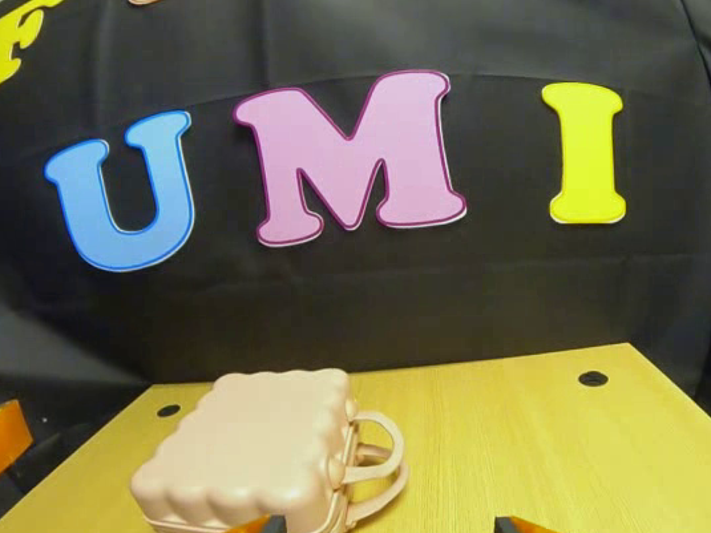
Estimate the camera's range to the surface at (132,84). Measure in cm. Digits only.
65.5
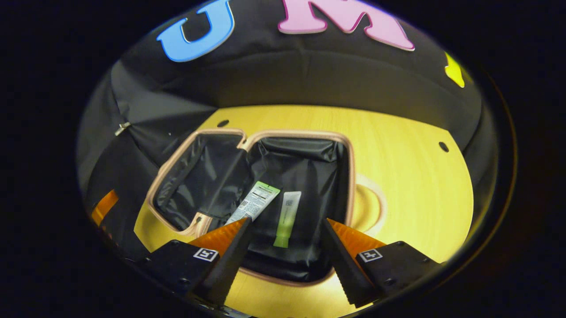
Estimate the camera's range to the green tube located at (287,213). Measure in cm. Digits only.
24.7
